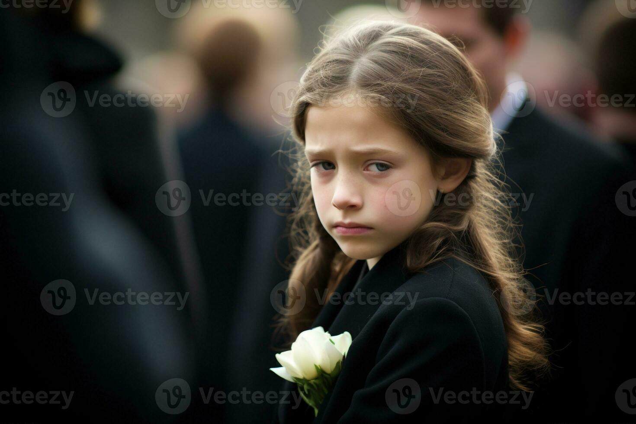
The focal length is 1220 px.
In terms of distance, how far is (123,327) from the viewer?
3.60 m

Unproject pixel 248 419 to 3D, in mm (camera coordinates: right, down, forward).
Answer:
(-332, 985, 5770)

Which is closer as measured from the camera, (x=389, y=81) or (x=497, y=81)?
(x=389, y=81)

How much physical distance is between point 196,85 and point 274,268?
1.96m

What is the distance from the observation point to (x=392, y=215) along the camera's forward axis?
317cm

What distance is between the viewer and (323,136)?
3.25 meters

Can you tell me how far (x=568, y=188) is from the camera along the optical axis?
4855 mm

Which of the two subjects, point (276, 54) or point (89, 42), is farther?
point (276, 54)

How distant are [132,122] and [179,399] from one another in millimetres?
1220

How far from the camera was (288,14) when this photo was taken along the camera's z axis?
8.29 m

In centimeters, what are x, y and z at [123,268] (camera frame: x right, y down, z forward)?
(-59, 17, 369)

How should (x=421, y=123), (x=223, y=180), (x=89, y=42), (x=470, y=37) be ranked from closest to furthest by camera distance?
1. (x=421, y=123)
2. (x=89, y=42)
3. (x=470, y=37)
4. (x=223, y=180)

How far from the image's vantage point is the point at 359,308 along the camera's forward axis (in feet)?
11.4

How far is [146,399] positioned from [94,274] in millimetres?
423

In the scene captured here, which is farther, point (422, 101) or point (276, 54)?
point (276, 54)

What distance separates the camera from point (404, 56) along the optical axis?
3.36m

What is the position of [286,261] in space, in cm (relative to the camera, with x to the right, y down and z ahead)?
(-15, 23, 572)

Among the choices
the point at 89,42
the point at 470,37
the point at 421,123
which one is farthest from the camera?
the point at 470,37

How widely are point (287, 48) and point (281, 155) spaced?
1588 mm

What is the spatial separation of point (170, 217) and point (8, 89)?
5.71 ft

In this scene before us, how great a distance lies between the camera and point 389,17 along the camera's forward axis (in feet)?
15.6

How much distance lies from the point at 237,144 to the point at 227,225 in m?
0.50

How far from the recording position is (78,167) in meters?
3.73
